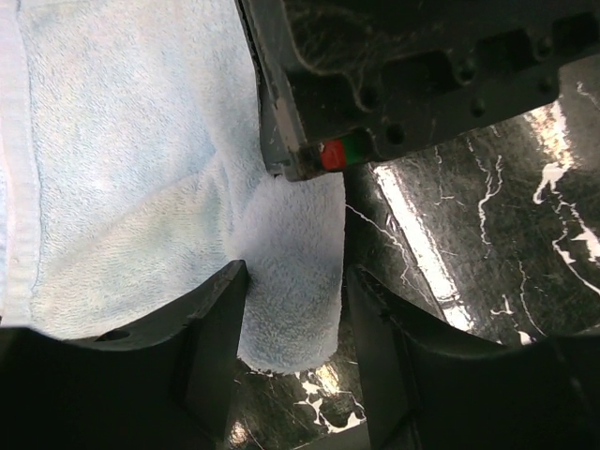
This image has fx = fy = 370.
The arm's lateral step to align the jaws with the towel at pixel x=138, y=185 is 7.8 centimetres to the left.
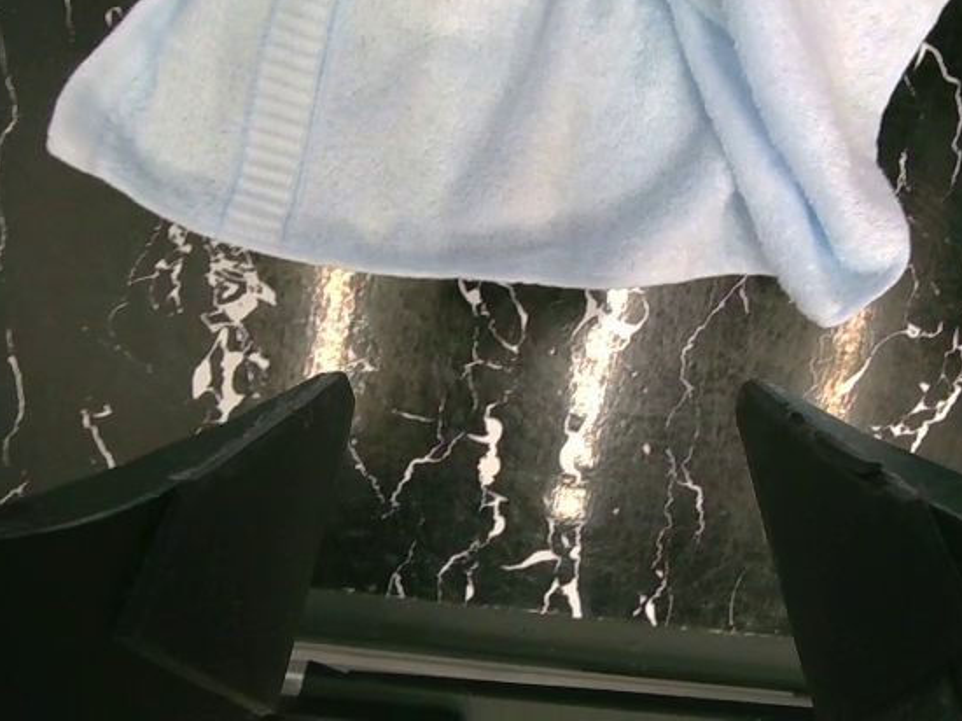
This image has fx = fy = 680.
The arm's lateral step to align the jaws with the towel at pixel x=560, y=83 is 0.3 centimetres to the right.
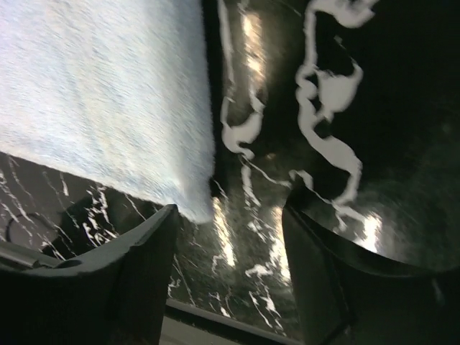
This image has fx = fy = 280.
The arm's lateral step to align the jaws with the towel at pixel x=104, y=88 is 6.0 centimetres to the left.
